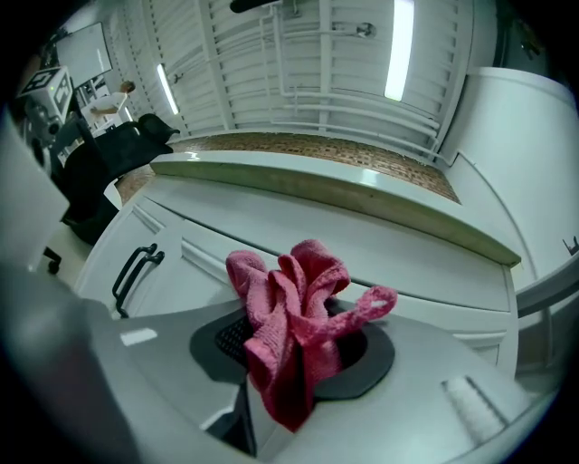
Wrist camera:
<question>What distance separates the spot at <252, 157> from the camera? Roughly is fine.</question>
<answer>20 centimeters.</answer>
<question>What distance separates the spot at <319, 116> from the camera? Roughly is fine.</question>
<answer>155 centimeters.</answer>
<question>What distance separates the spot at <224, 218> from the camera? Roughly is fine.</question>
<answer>18 centimeters.</answer>
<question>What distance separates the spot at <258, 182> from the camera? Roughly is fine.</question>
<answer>20 centimeters.</answer>
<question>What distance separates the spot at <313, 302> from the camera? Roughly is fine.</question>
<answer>8 centimeters.</answer>
